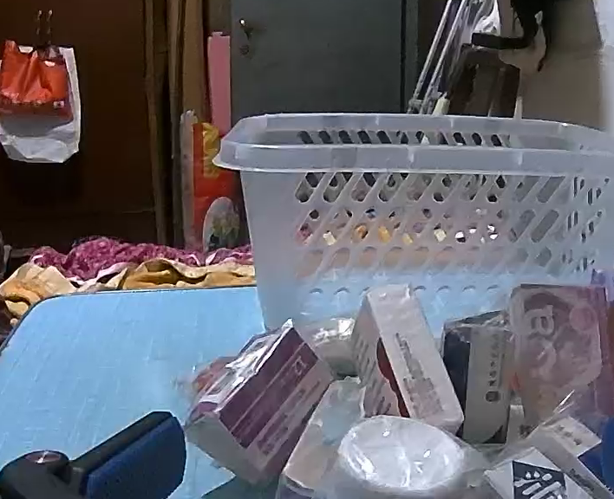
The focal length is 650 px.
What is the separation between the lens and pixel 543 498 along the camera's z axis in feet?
0.676

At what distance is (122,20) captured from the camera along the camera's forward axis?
2.270 meters

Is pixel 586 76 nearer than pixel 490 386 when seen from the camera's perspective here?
No

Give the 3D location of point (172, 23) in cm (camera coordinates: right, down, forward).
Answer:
(-58.3, -94.3, 256.7)

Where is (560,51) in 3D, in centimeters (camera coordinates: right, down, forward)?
(60.7, -49.2, 144.2)

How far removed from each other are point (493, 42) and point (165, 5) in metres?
1.565

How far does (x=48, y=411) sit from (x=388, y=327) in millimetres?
201

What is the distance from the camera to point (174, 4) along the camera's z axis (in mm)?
2556

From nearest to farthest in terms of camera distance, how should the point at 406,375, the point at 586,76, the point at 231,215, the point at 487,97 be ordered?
the point at 406,375, the point at 586,76, the point at 487,97, the point at 231,215

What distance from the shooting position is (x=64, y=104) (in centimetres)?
225.8

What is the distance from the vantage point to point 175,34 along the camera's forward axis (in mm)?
2588

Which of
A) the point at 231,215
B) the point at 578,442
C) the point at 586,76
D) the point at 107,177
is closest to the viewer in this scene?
the point at 578,442

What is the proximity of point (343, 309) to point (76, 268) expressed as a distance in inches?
39.85

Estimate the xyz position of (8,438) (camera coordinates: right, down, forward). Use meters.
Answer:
(-0.164, 0.099, 0.312)

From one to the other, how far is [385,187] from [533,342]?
0.137 metres

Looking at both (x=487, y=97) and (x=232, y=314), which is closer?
(x=232, y=314)

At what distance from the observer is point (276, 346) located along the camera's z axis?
28.4 centimetres

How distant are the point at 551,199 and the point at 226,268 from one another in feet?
3.207

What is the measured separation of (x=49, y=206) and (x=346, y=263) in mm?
2271

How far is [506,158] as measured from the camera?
36.2 cm

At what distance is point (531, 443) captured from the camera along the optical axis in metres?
0.234

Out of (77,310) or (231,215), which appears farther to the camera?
(231,215)

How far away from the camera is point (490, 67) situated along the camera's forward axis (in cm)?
173.6
